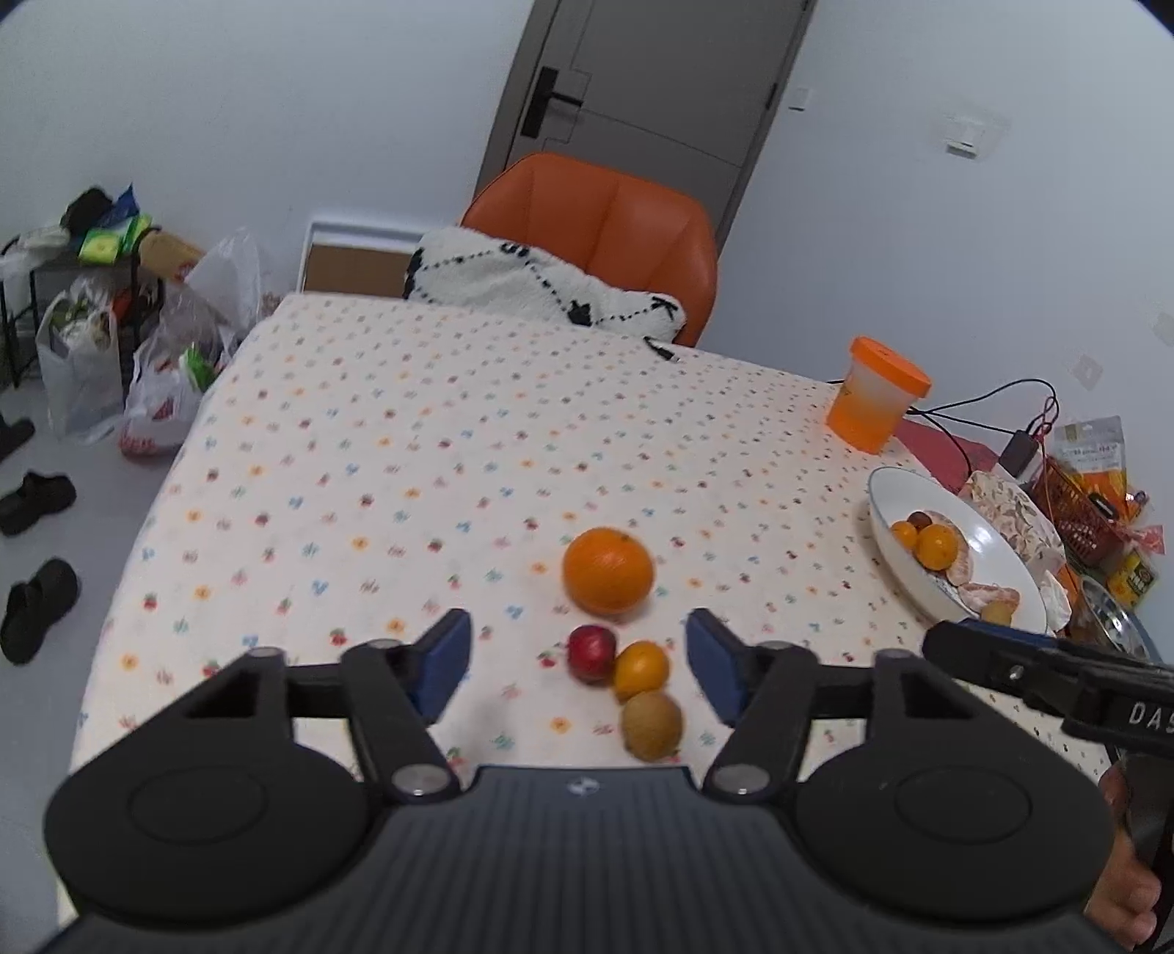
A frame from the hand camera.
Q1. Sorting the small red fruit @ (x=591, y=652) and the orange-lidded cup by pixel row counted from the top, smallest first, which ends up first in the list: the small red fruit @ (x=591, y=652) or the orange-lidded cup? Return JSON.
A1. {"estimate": "the orange-lidded cup"}

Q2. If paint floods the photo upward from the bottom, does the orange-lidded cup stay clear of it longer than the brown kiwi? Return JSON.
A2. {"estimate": "yes"}

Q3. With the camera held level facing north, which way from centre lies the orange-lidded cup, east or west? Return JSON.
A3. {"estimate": "east"}

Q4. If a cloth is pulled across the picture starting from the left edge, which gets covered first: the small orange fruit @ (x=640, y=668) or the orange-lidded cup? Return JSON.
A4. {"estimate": "the small orange fruit"}

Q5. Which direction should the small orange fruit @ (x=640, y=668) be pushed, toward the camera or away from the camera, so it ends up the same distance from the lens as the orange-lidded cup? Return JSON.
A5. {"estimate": "away from the camera"}

